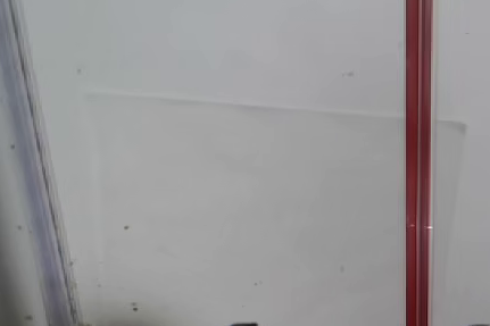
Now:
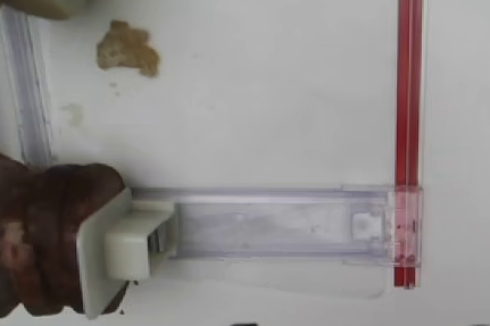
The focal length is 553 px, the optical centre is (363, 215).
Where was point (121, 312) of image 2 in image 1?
out of view
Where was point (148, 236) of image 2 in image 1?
out of view
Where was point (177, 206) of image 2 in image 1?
out of view
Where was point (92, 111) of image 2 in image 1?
out of view
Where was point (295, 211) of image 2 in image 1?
out of view
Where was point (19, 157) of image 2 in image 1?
out of view
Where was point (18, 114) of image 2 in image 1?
out of view
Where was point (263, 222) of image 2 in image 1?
out of view
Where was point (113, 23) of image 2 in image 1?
out of view
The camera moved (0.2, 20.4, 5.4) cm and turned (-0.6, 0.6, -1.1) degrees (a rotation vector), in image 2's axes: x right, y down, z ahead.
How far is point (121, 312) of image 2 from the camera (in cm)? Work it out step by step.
Match in image 1: out of view, so can't triangulate
Estimated depth ~ 27.4 cm
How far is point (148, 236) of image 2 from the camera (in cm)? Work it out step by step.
Match in image 1: out of view, so can't triangulate
Estimated depth ~ 21.7 cm
